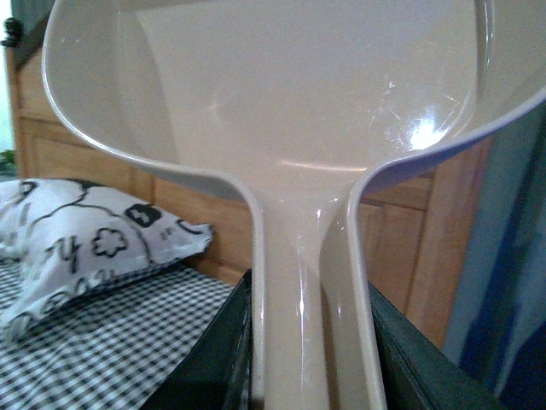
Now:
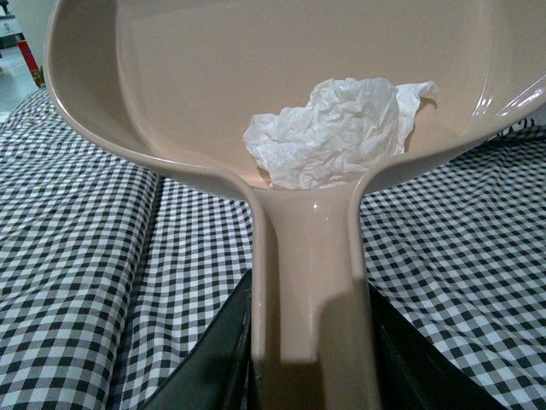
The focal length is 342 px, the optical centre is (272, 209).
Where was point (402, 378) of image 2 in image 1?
on the gripper
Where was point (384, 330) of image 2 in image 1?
on the gripper
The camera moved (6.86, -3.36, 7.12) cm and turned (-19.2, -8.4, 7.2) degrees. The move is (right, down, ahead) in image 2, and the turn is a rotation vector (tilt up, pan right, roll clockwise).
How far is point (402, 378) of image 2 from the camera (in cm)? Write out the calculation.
Match in image 1: it moves with the camera, so can't triangulate
Depth by eye: about 6.9 cm
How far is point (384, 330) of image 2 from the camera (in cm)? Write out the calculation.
Match in image 1: it moves with the camera, so can't triangulate
Depth by eye: about 7.9 cm
